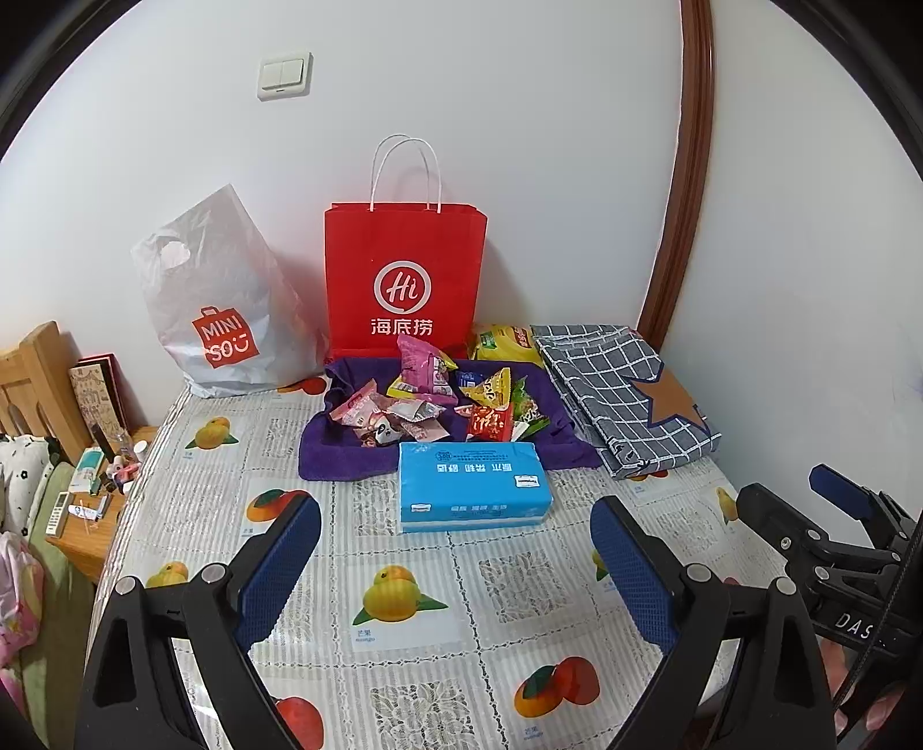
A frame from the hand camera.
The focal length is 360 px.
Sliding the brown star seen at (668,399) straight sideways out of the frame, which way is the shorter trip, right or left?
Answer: Right
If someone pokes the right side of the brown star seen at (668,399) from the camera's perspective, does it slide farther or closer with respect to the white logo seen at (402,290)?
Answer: Closer
